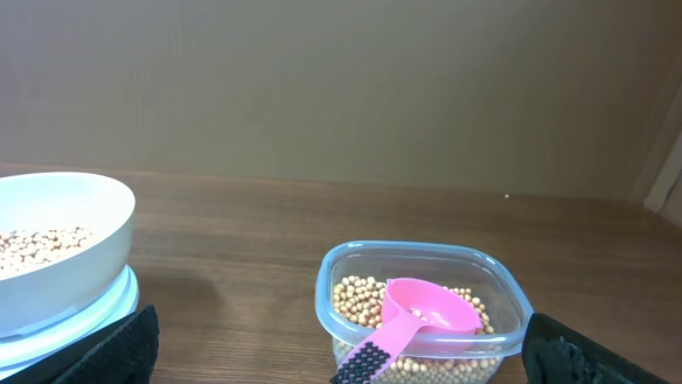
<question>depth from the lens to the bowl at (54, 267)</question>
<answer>About 24.1 centimetres from the camera.</answer>
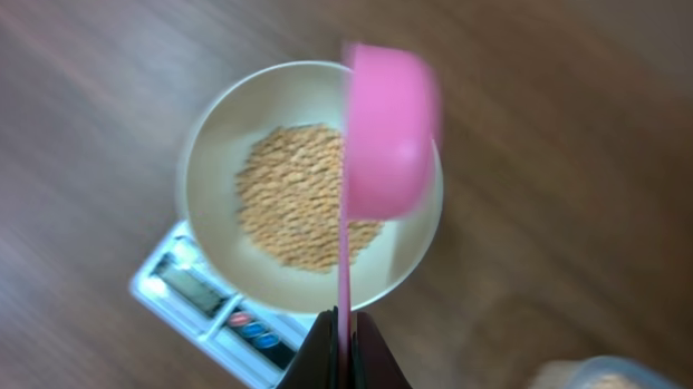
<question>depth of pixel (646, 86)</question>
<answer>About 38.6 centimetres from the camera.</answer>
